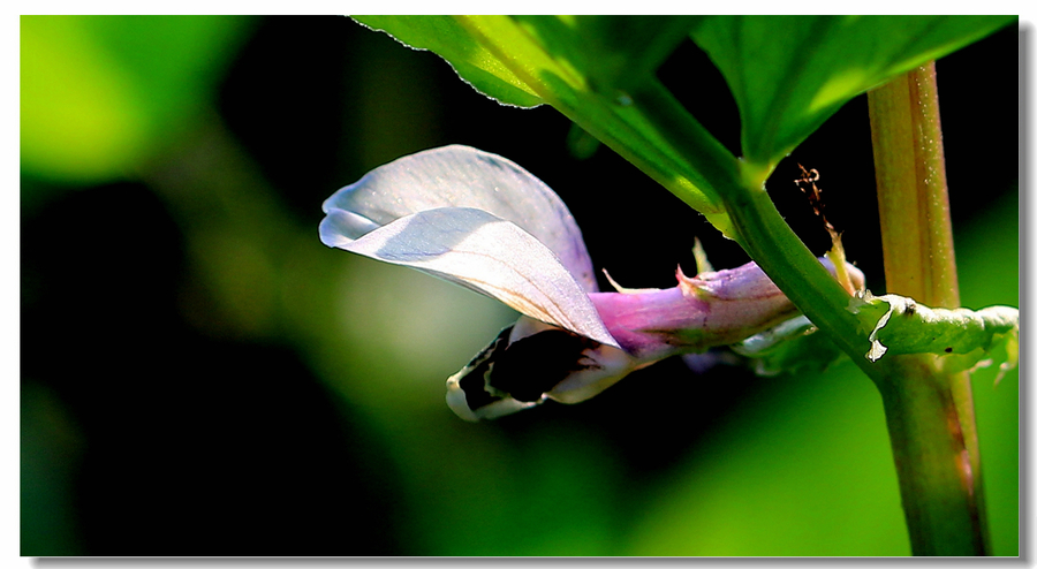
[request] At what distance from the camera does the sunlit leaf at 575,78 appear? A rough figure will do.
[reply] 6 cm
[request] Judging from the image, how far is the broad bean flower at 537,279 from the dried brown stem bit at 819,212? A rough figure will do.
[reply] 2 cm
[request] How far away from the viewer does the broad bean flower sit? A rough figure will do.
[reply] 7 cm
